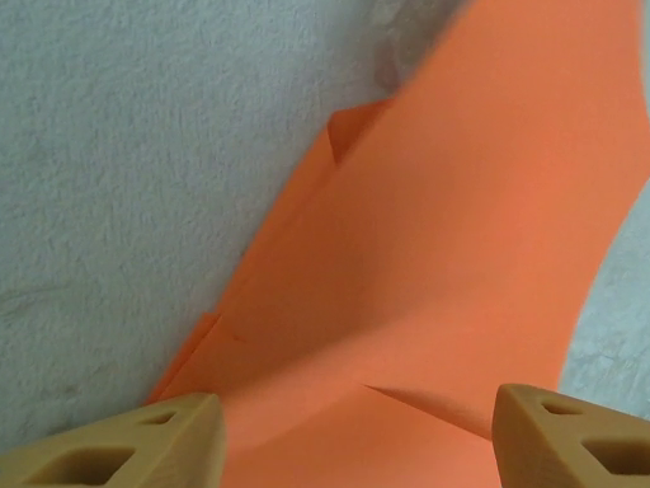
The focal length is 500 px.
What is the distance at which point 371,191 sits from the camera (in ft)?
0.337

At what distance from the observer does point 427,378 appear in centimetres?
12.1

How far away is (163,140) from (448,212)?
0.210ft

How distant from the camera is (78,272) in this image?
0.081 meters

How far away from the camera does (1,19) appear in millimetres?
70

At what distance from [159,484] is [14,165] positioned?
5.0 centimetres

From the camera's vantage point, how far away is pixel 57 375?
0.083 m

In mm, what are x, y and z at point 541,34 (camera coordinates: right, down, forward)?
(53, -51, 116)

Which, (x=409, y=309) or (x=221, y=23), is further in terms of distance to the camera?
(x=409, y=309)

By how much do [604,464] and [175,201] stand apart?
0.079 metres

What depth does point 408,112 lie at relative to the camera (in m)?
0.103

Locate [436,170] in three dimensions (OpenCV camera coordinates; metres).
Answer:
(0.025, -0.016, 0.109)

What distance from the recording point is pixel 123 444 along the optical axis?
2.91 inches

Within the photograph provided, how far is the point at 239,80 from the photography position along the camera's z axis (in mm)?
87

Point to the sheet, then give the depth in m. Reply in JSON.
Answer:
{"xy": [481, 219], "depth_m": 0.118}

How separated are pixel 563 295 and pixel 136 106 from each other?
121mm

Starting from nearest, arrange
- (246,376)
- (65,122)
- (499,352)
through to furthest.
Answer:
1. (65,122)
2. (246,376)
3. (499,352)

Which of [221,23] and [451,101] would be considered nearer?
[221,23]
